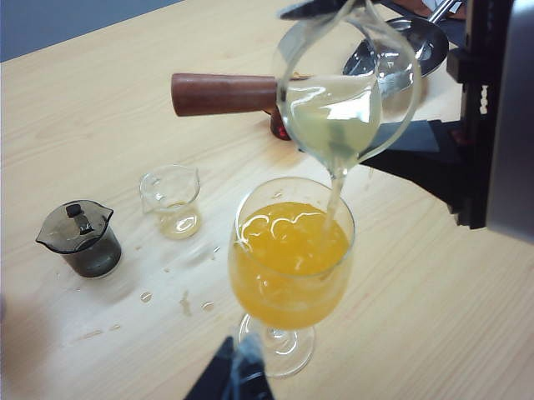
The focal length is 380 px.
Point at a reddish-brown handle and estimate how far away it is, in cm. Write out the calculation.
Pixel: (198, 93)
Opposite edges: (172, 94), (275, 94)
Size in the image = 275 - 172 = 103 px
True size ≈ 4.4 cm
Depth = focal length × true size / size in the image = 380 × 4.4 / 103 = 16.2 cm
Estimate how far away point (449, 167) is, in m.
0.176
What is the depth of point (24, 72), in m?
0.582
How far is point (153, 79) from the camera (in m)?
0.584
